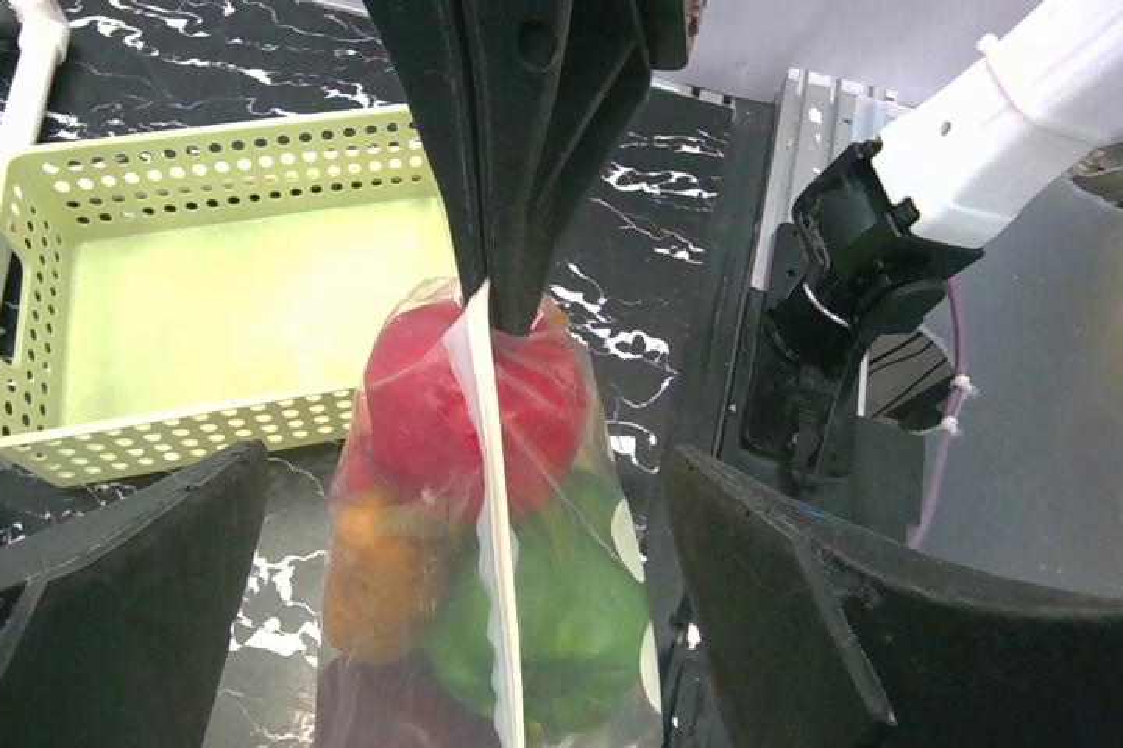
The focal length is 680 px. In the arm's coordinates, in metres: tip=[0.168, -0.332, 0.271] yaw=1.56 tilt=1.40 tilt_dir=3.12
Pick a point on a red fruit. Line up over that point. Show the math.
Red fruit: at (425, 437)
Going straight down, the gripper lands at: (459, 507)
Gap right in the picture ≈ -0.010 m
Gap up in the picture ≈ 0.019 m
Picture right, in the arm's axes = (cos(yaw), sin(yaw)) = (cos(1.56), sin(1.56)) = (0.011, 1.000)
Picture up, in the arm's axes = (-sin(yaw), cos(yaw)) = (-1.000, 0.011)
Move = gap right × picture right + gap up × picture up = -0.010 × (0.011, 1.000) + 0.019 × (-1.000, 0.011) = (-0.019, -0.010) m
New position = tip + move = (0.168, -0.332) + (-0.019, -0.010) = (0.149, -0.342) m
Length of the move = √((-0.019)² + (-0.010)²) = 0.021 m
Already lined up (within 0.02 m)? 0.021 ≥ 0.02, so no
